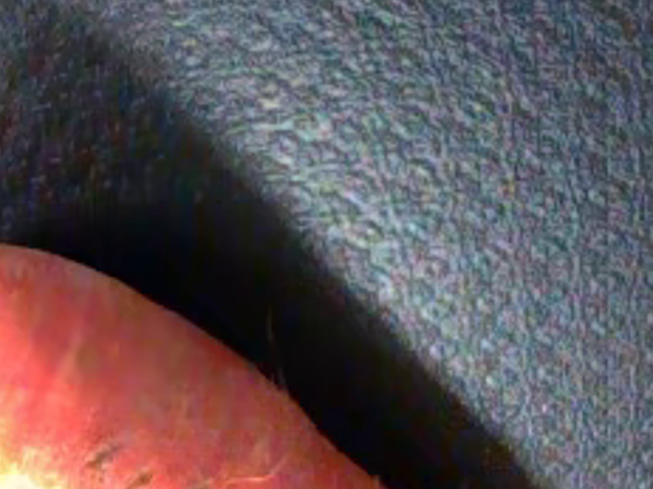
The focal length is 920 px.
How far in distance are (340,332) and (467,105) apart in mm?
33

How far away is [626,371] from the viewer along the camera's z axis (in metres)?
0.118

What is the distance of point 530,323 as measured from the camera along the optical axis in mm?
113

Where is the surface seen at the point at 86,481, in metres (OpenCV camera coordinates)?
(-0.023, 0.023, 0.086)

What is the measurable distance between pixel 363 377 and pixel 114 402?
39 mm

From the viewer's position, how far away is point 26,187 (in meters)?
0.100

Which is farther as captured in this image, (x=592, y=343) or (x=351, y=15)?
(x=592, y=343)

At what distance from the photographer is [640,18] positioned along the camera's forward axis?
0.090 m

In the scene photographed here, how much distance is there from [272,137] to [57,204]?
0.025 meters

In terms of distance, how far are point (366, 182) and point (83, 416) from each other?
39 mm

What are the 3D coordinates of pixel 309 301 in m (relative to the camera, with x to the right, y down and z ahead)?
(-0.002, 0.007, 0.110)

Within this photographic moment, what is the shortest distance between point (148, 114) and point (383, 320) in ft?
0.125

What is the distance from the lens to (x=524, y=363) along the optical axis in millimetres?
117

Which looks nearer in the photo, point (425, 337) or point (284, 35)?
point (284, 35)

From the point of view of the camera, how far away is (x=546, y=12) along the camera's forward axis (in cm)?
9.0

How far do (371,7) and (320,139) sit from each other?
1.5 cm

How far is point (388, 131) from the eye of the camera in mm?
97

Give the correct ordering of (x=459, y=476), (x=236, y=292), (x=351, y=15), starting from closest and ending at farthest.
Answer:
(x=351, y=15) < (x=236, y=292) < (x=459, y=476)

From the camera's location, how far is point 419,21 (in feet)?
0.295

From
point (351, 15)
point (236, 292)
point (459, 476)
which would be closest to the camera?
point (351, 15)

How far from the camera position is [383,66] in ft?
0.304

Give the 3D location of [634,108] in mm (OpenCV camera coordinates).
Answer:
(32, -14, 96)

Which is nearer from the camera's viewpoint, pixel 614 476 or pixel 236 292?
pixel 236 292
